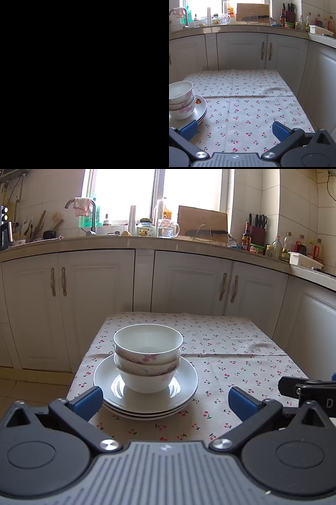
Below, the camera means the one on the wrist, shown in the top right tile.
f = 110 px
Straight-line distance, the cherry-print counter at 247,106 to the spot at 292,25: 1.074 metres.
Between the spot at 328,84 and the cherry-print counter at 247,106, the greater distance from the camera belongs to the spot at 328,84.
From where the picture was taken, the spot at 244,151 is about 0.246 metres away.
